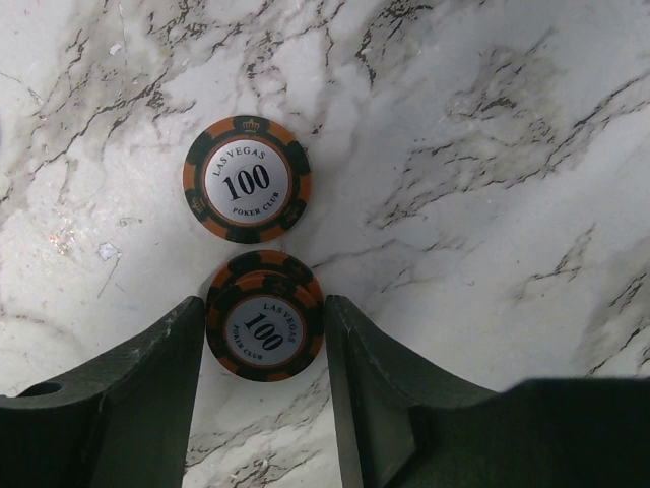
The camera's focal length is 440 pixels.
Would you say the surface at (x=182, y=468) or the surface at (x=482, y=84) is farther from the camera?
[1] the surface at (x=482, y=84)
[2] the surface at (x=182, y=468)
[1] the surface at (x=482, y=84)
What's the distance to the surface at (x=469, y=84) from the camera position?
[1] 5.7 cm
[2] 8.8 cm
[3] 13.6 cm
[3] 13.6 cm
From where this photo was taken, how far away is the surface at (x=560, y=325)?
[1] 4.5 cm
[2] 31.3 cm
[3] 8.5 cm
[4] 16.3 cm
[4] 16.3 cm
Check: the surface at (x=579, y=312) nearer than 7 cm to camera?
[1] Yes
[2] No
[2] No
